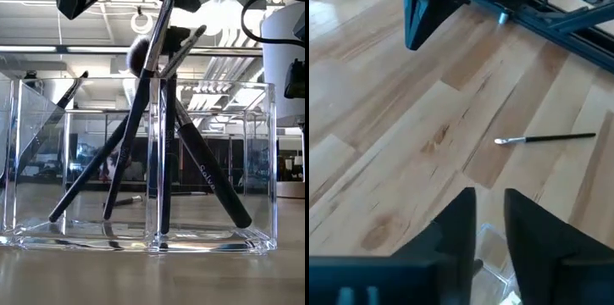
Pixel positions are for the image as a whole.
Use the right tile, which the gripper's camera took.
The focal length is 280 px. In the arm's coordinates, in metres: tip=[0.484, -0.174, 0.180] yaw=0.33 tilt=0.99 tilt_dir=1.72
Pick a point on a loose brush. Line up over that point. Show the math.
Loose brush: at (545, 138)
Spot straight below the gripper: (431, 283)
Error right in the image ≈ 0.129 m
Error up in the image ≈ 0.173 m
Image right, in the arm's axes = (cos(yaw), sin(yaw)) = (cos(0.33), sin(0.33)) = (0.946, 0.324)
Image up, in the arm's axes = (-sin(yaw), cos(yaw)) = (-0.324, 0.946)
Move = error right * image right + error up * image up = 0.129 * (0.946, 0.324) + 0.173 * (-0.324, 0.946) = (0.066, 0.205) m
New position = tip + move = (0.484, -0.174) + (0.066, 0.205) = (0.550, 0.031) m
Length of the move = sqrt(0.066^2 + 0.205^2) = 0.215 m
Lined up before the move (within 0.02 m)? 0.215 >= 0.02, so no
